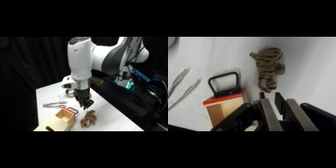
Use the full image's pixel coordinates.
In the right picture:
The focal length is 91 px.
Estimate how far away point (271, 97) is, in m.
0.34
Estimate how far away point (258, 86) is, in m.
0.29
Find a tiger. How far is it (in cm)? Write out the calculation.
Position in the image: (268, 67)
Opposite edges: (264, 48), (275, 88)
Apparent size = √((275 - 264)² + (88 - 48)²) = 41 px
Actual size ≈ 11.8 cm
Distance = focal length · actual size / apparent size = 91 · 11.8 / 41 = 26.2 cm
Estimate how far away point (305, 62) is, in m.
0.30
